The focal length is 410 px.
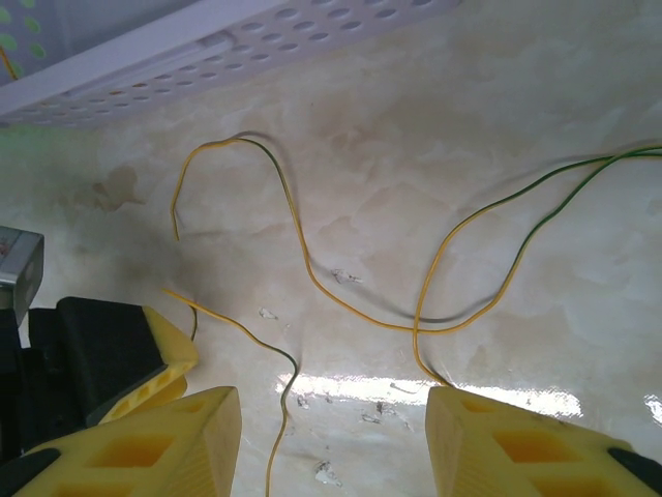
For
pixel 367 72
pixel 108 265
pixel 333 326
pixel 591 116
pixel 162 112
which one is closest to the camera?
pixel 591 116

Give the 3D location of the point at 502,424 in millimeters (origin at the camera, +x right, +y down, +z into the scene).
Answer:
(30, 30, 72)

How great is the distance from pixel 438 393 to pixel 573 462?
2.8cm

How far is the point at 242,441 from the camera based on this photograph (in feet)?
0.811

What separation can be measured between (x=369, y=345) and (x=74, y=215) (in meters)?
0.219

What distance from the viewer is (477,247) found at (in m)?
0.183

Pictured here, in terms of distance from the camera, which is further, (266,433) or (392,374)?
(266,433)

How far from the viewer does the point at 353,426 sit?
21.8cm

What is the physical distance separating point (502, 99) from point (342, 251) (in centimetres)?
9.9

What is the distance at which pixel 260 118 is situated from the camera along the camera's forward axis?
0.214 m

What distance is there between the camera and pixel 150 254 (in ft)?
0.837

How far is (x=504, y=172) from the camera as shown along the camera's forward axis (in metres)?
0.175

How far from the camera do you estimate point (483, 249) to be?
0.182 m

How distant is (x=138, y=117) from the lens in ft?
0.802

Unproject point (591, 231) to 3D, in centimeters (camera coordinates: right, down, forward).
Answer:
(10.7, -0.9, 16.5)

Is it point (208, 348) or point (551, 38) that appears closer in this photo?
point (551, 38)

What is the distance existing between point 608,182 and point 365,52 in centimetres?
11.9

